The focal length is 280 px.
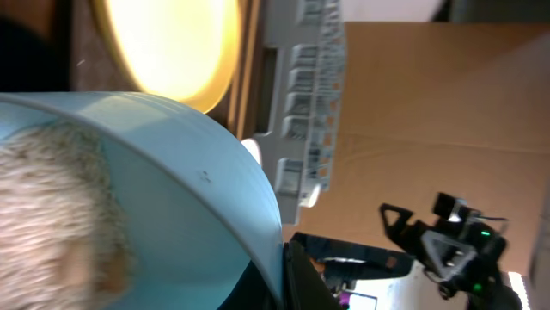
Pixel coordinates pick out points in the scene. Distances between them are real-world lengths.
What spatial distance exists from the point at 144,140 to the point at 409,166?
105.3 cm

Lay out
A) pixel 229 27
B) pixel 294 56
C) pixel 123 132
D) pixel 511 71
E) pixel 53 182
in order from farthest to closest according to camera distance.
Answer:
pixel 511 71, pixel 294 56, pixel 229 27, pixel 53 182, pixel 123 132

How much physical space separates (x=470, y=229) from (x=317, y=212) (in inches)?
25.92

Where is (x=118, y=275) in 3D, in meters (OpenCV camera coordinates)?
(-0.073, 0.055, 0.126)

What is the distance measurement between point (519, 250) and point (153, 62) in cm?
119.5

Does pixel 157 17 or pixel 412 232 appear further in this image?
pixel 412 232

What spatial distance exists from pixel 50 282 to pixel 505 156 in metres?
1.17

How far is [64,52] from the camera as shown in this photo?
164 millimetres

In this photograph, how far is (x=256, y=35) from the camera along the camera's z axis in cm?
43.2

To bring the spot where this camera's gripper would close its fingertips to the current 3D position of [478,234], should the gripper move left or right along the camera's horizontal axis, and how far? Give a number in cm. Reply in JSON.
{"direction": "right", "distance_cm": 34.2}

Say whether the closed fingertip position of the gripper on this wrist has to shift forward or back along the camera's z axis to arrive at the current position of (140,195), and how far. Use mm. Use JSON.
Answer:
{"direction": "forward", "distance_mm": 31}

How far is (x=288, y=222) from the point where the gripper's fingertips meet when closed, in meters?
0.38

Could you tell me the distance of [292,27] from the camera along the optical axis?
1.516ft

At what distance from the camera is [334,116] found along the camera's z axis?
0.92 meters

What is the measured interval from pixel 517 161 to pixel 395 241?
28.43 inches

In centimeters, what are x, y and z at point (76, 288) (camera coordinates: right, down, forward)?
(-8.4, 5.5, 11.5)

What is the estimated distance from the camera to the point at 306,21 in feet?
1.50

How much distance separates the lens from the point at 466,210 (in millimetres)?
455

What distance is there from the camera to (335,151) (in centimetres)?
105.7

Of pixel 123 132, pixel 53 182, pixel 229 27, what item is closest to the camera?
pixel 123 132

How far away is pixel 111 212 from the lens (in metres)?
0.13

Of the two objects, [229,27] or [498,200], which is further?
[498,200]

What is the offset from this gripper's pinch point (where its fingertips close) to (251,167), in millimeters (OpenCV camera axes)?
(-8, -30, 4)

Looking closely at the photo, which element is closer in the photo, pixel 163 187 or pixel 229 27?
pixel 163 187

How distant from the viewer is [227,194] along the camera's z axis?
2.71 inches

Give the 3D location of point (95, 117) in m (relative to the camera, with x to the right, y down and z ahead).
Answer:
(-0.040, -0.008, 0.061)

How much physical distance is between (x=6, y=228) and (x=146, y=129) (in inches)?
3.07
